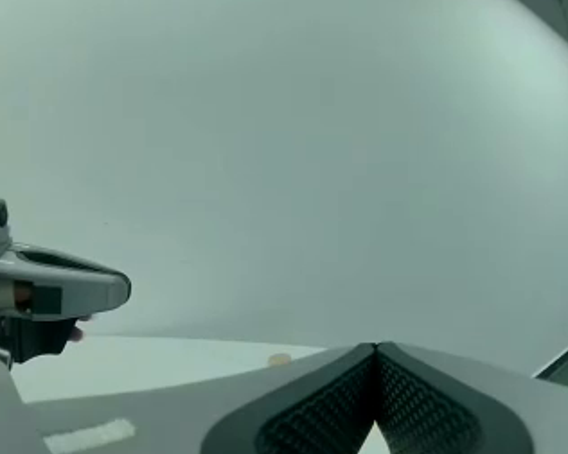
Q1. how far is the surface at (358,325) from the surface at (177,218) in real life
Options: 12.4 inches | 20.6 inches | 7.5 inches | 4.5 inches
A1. 20.6 inches

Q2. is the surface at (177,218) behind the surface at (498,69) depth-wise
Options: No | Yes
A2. No

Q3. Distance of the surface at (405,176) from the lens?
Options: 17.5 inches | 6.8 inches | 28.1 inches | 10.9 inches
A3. 28.1 inches

